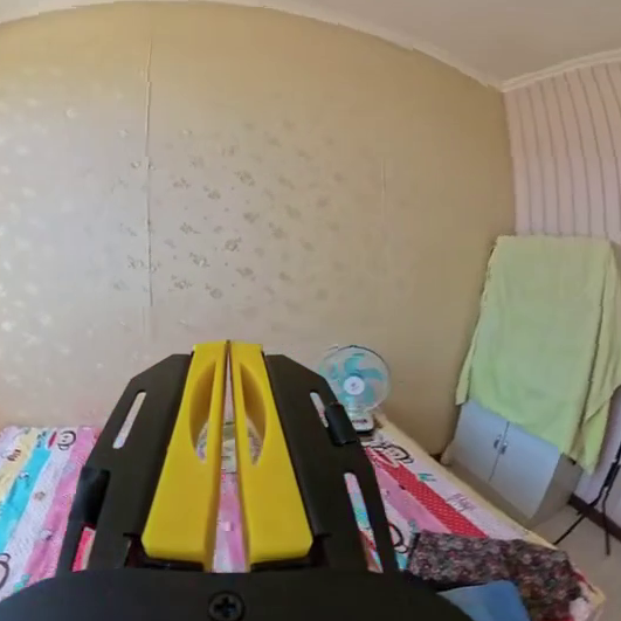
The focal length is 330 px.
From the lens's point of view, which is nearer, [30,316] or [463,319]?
[30,316]

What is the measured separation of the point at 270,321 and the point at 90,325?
1.088 meters

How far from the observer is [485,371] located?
249.5 cm

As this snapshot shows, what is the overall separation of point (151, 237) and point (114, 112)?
815 mm

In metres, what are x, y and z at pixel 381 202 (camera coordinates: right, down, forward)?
(0.485, -0.698, 2.130)

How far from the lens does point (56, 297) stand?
4.936ft

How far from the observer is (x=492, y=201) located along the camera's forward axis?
2.485 m

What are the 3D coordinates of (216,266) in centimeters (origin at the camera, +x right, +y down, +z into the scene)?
(-52.6, -26.4, 182.5)

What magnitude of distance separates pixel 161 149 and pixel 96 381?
1448mm

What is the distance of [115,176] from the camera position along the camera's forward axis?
61.40 inches

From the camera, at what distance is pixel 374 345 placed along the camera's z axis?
2264mm

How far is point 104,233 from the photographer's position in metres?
1.575

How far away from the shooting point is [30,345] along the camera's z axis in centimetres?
146.3

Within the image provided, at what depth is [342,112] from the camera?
6.390 ft

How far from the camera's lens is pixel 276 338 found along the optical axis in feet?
6.587

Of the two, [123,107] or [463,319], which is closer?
[123,107]

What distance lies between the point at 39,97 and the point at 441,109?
271.8 centimetres

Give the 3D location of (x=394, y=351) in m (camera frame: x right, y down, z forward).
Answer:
(0.605, 0.275, 2.332)

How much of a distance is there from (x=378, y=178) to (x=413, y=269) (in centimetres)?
64.9

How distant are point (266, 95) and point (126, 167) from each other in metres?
0.935

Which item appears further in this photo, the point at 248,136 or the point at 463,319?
the point at 463,319
